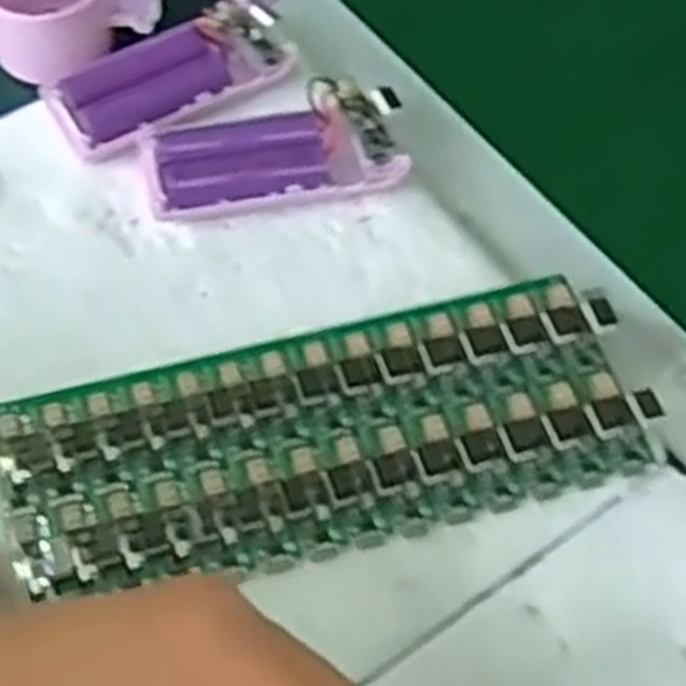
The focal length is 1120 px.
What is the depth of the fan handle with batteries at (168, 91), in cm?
47.7
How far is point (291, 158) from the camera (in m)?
0.444
